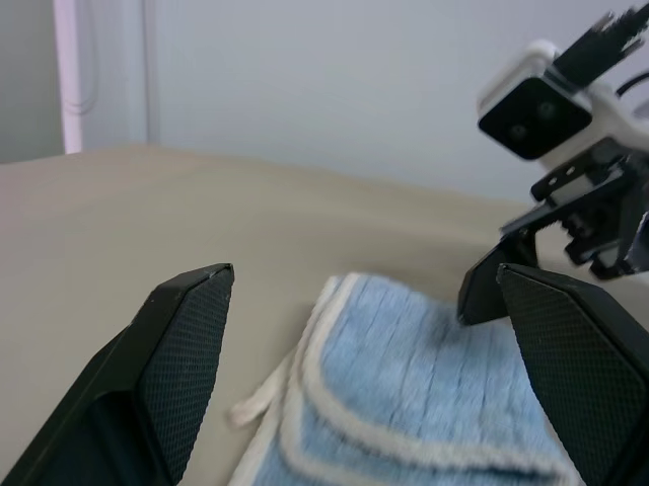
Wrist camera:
the spot at (443, 339) z-depth: 20.9 centimeters
the spot at (153, 319) z-depth: 6.9 centimeters
the spot at (645, 252) z-depth: 17.4 centimeters
the spot at (501, 416) z-depth: 16.7 centimeters
the spot at (144, 59) z-depth: 72.9 centimeters
the spot at (533, 104) z-depth: 19.3 centimeters
distance camera to the spot at (535, 56): 18.7 centimeters
measured distance the spot at (501, 416) to the spot at (153, 319): 15.5 centimeters
